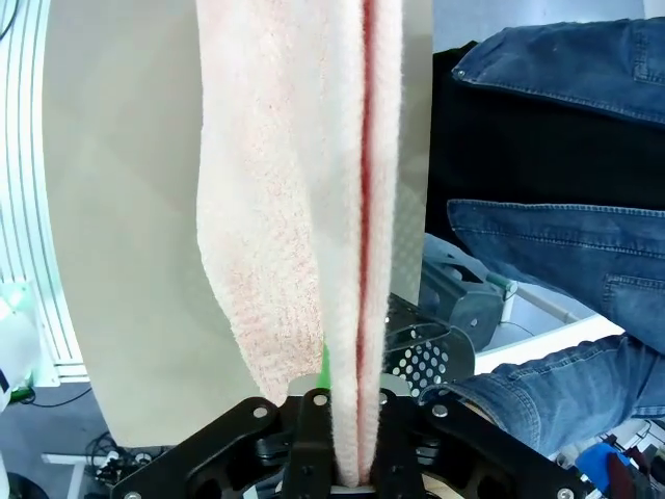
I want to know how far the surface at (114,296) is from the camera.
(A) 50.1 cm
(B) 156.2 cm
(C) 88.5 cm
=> A
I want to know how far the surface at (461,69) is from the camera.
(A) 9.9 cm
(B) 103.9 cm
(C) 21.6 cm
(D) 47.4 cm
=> D
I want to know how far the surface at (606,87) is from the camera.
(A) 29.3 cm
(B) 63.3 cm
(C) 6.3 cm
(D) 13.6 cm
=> A
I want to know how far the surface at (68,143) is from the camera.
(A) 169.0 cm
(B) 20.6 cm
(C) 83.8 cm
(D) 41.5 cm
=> D
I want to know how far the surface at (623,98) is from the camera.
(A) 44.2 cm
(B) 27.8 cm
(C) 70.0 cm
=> B
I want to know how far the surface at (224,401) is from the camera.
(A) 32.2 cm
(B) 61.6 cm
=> B
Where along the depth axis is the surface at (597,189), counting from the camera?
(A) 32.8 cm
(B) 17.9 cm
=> A
